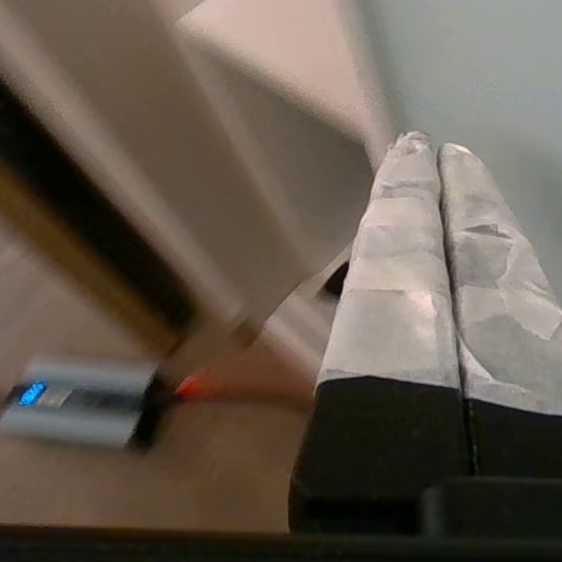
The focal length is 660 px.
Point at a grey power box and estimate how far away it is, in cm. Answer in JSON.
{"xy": [82, 400], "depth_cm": 94.9}
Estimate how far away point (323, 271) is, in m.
0.96
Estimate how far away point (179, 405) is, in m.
0.97
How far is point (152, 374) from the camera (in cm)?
96.6
